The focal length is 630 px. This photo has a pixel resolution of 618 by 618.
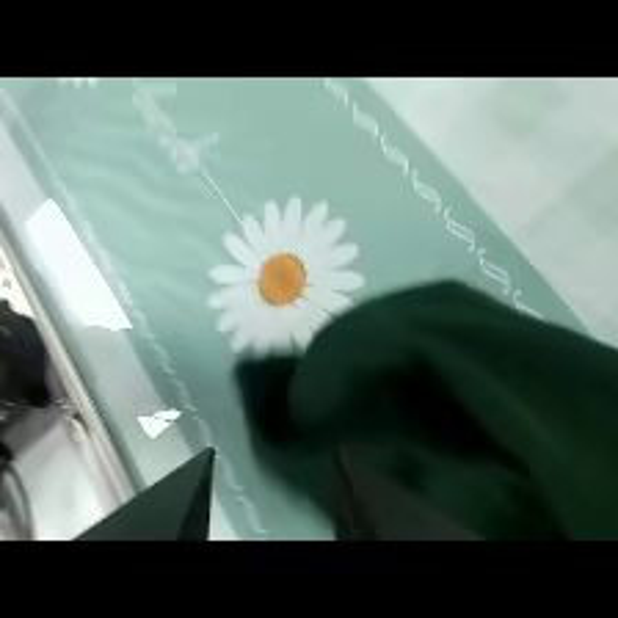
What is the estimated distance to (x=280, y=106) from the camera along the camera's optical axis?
453 mm

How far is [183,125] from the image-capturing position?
46.9 cm

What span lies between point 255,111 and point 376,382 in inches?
8.51

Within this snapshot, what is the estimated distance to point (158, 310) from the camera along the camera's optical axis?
478 millimetres

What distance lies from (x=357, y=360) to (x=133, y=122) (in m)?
0.251

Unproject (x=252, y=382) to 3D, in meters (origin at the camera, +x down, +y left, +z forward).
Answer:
(0.027, 0.011, 0.443)

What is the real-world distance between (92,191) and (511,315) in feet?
1.054

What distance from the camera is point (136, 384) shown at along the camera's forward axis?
1.569 ft

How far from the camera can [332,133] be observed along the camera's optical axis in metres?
0.438

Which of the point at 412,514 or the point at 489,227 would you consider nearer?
the point at 412,514

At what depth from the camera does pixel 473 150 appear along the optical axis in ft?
1.299

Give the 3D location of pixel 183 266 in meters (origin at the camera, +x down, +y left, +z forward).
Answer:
(-0.058, 0.063, 0.471)

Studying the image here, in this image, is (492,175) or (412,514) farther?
(492,175)

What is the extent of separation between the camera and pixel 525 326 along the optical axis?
1.186 ft

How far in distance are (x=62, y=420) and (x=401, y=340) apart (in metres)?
0.279

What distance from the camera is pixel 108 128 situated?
0.485 meters

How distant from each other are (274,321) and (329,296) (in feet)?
0.139

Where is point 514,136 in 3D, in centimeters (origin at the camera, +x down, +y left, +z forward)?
(-12.6, -15.0, 38.6)

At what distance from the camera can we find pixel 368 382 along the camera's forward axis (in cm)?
39.7

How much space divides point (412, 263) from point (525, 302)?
0.073 metres
